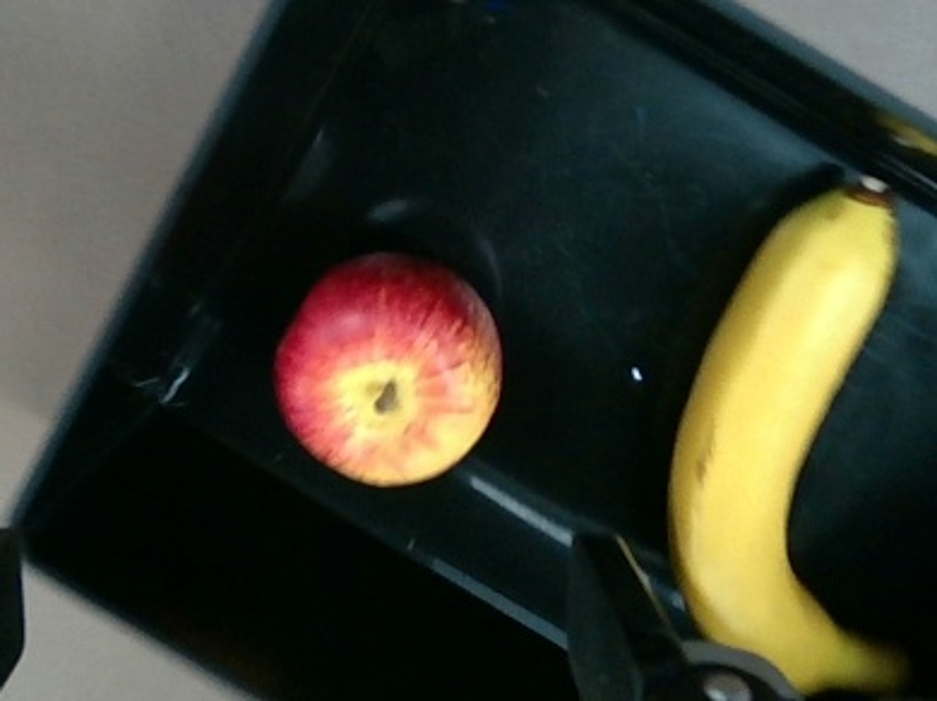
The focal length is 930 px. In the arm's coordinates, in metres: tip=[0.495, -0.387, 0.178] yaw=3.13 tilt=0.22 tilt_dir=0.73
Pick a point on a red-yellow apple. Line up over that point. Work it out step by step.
Red-yellow apple: pixel (390, 346)
Spot straight below the gripper: (385, 343)
Gap right in the image ≈ 0.001 m
Gap up in the image ≈ -0.001 m
Image right, in the arm's axes = (cos(yaw), sin(yaw)) = (cos(3.13), sin(3.13)) = (-1.000, 0.012)
Image up, in the arm's axes = (-sin(yaw), cos(yaw)) = (-0.012, -1.000)
Move = gap right × image right + gap up × image up = 0.001 × (-1.000, 0.012) + (-0.001) × (-0.012, -1.000) = (-0.001, 0.001) m
Target = tip + move = (0.495, -0.387) + (-0.001, 0.001) = (0.494, -0.386) m
Length of the move = √((-0.001)² + 0.001²) = 0.001 m
Lined up already (within 0.02 m)? 0.001 < 0.02, so yes
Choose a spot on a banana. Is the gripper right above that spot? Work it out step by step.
Banana: pixel (803, 310)
Spot straight below the gripper: (385, 343)
Gap right in the image ≈ 0.126 m
Gap up in the image ≈ 0.004 m
Image right, in the arm's axes = (cos(yaw), sin(yaw)) = (cos(3.13), sin(3.13)) = (-1.000, 0.012)
Image up, in the arm's axes = (-sin(yaw), cos(yaw)) = (-0.012, -1.000)
Move = gap right × image right + gap up × image up = 0.126 × (-1.000, 0.012) + 0.004 × (-0.012, -1.000) = (-0.126, -0.002) m
Target = tip + move = (0.495, -0.387) + (-0.126, -0.002) = (0.369, -0.389) m
Length of the move = √((-0.126)² + (-0.002)²) = 0.126 m
Lined up (within 0.02 m)? 0.126 ≥ 0.02, so no
